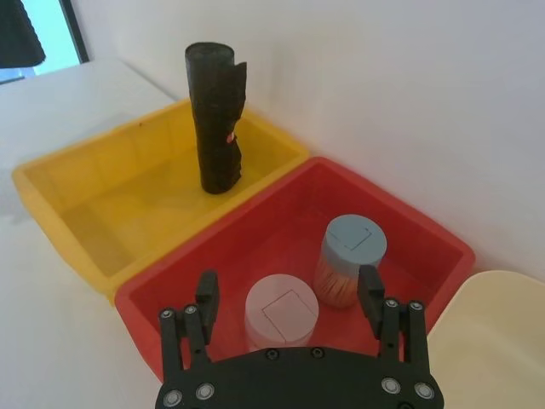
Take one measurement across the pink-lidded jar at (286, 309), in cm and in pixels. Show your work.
Real span: about 4.9 cm
Endpoints: (245, 314), (318, 306)
Apparent span = sqrt((318 - 245)^2 + (314 - 306)^2) = 73 px
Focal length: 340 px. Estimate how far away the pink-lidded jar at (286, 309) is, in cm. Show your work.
Distance = focal length * real span / apparent span = 340 * 4.9 / 73 = 22.8 cm
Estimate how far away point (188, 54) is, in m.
0.293
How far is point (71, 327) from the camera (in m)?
0.289
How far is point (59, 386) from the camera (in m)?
0.259
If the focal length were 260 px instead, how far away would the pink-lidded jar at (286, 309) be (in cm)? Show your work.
Distance = focal length * real span / apparent span = 260 * 4.9 / 73 = 17.5 cm
